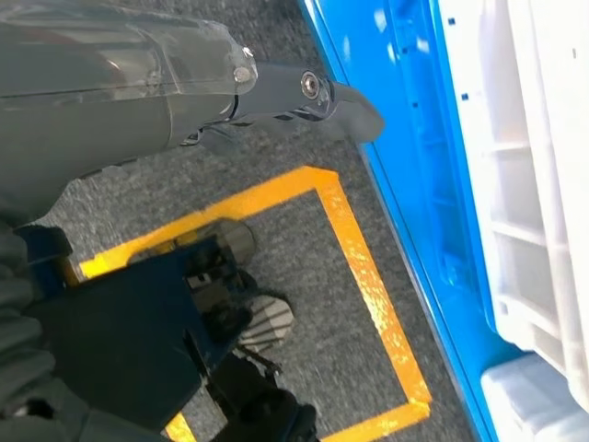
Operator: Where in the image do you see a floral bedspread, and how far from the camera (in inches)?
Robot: No floral bedspread in view, so I can't say.
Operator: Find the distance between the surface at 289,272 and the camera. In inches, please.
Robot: 21.9 inches
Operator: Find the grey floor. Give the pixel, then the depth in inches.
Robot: 317,305, 22.3 inches
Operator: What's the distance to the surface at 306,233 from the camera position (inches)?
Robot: 21.6 inches
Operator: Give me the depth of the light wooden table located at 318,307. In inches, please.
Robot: I don't see any light wooden table in this image.
